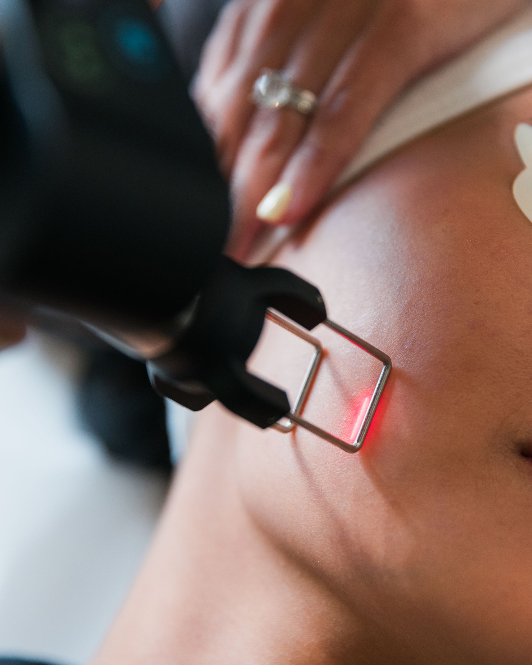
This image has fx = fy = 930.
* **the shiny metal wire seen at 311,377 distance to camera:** 25.5 cm
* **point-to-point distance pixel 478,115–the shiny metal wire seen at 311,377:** 10.3 cm
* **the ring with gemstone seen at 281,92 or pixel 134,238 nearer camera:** Pixel 134,238
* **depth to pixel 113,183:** 17.9 cm
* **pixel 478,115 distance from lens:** 29.1 cm
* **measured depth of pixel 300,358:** 26.4 cm
